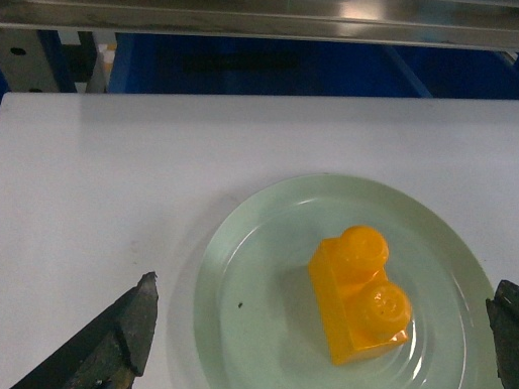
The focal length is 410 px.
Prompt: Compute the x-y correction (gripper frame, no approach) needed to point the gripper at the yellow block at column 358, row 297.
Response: 0.027m to the right and 0.070m down.

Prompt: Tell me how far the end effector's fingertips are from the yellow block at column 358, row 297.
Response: Approx. 0.108m.

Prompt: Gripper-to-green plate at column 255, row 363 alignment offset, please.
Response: 0.025m to the left and 0.111m down.

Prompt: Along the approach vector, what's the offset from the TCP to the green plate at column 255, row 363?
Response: Approx. 0.071m.

